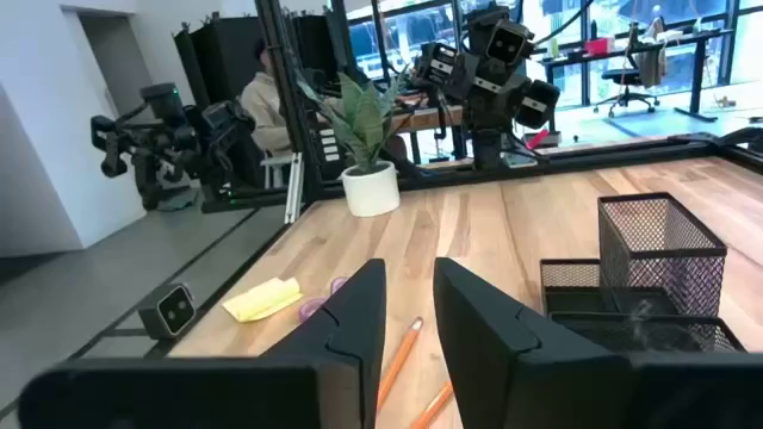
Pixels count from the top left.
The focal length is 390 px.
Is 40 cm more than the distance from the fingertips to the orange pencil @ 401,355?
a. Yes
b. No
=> a.
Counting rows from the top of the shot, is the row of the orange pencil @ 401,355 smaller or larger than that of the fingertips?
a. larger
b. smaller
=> a.
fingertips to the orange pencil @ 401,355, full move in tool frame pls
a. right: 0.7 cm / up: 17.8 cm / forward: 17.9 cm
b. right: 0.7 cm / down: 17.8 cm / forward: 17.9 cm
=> b.
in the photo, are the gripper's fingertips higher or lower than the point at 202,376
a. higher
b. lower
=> a.
